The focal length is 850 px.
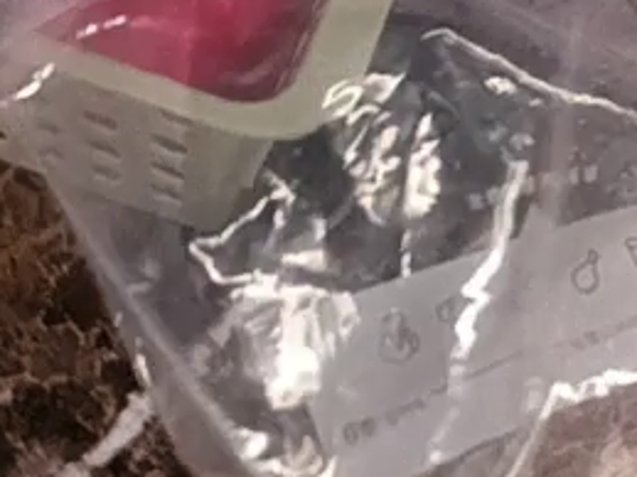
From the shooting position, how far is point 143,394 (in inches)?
7.93

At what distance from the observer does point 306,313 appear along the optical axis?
20.0 centimetres

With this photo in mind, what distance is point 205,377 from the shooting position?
0.20 m

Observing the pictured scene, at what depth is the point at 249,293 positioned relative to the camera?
199mm

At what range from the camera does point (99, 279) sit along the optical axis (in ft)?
0.68

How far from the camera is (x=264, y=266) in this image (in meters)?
0.20

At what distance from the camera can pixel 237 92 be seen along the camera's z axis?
140 mm
